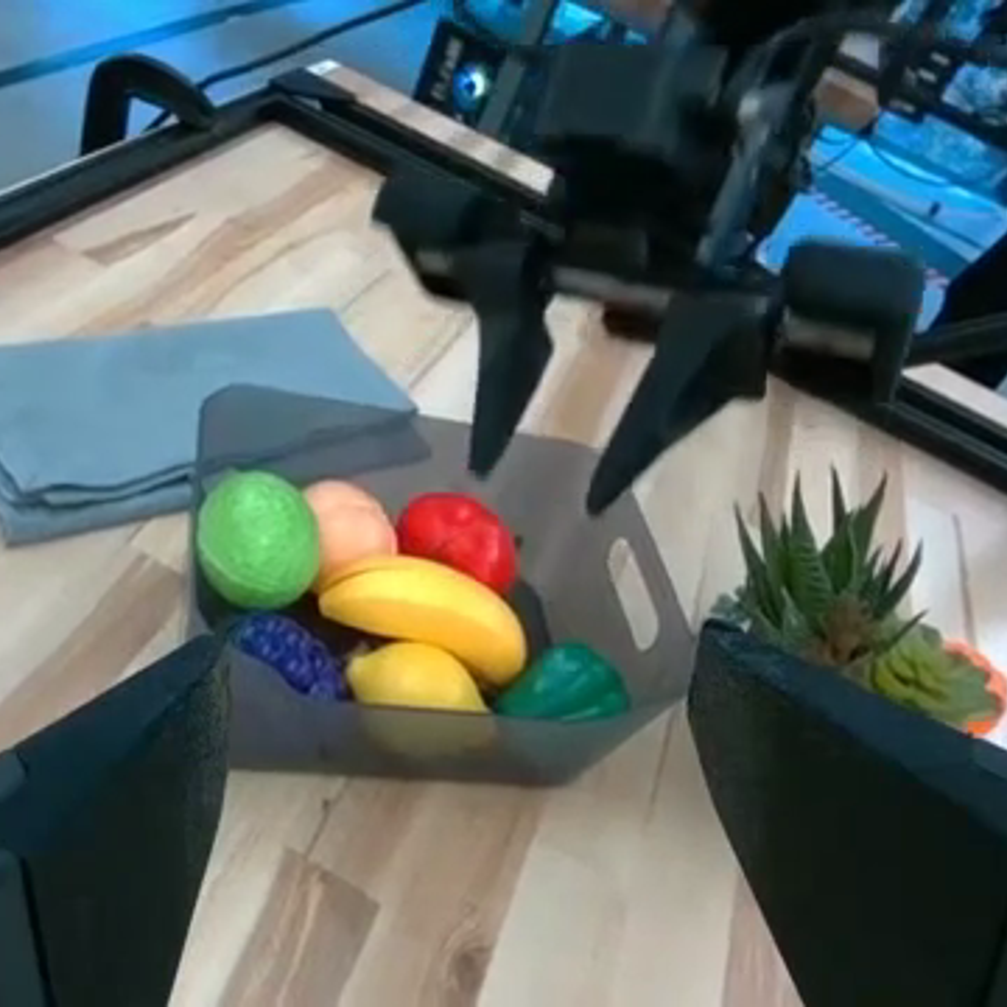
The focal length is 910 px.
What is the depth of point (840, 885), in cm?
7.6
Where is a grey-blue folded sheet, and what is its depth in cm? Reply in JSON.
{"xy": [169, 420], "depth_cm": 45.4}
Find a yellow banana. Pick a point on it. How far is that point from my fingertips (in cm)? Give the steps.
Where the fingertips would meet: at (456, 671), depth ≈ 11.0 cm
Yellow banana: at (423, 608), depth ≈ 35.8 cm
Forward = object depth − fingertip depth = 35.8 − 11.0 = 24.8 cm
Right of the fingertips ≈ 1.0 cm
Down from the fingertips ≈ 1.9 cm
Distance = √(forward² + right² + down²) = √(24.8² + 1.0² + 1.9²) = 24.9 cm
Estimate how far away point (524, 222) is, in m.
0.335
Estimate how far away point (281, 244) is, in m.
0.632
